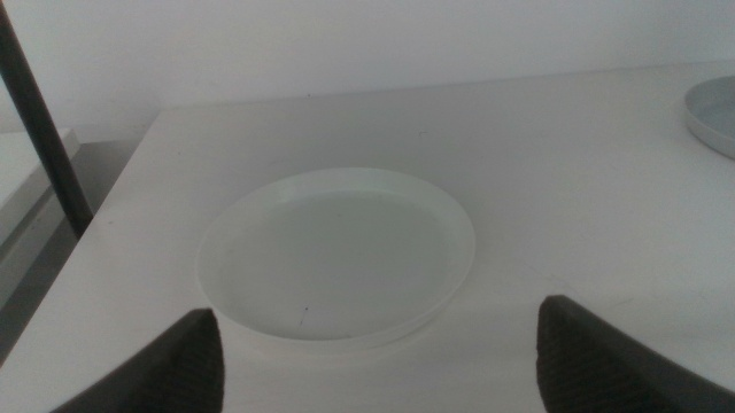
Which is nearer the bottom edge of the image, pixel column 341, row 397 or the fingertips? Pixel column 341, row 397
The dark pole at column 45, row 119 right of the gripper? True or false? False
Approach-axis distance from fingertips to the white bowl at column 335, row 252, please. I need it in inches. 9.1 inches
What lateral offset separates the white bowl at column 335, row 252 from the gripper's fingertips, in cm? Left: 2.7 centimeters
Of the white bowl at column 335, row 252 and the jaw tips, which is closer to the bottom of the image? The jaw tips
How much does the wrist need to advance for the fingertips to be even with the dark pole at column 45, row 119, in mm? 287 millimeters
